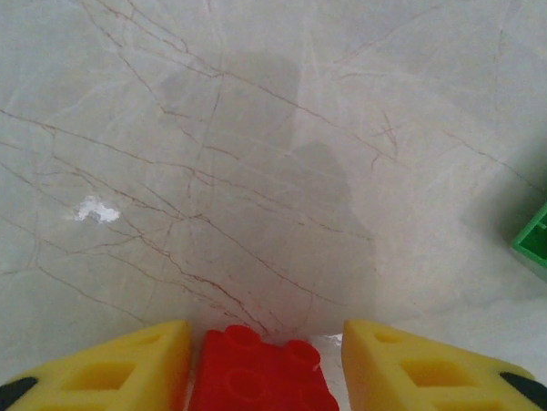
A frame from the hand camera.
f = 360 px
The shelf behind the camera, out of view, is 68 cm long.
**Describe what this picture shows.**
Two yellow gripper fingers are on either side of a red studded toy brick over a pale, veined stone-look surface, with part of a green object at the right edge.

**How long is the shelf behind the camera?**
68 cm

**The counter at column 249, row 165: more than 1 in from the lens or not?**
Yes.

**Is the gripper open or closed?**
Its fingers are apart, with a red brick between them.

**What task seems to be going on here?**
The gripper seems to be picking up or placing a red toy brick.

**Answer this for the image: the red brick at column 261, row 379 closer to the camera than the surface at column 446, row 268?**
Yes.

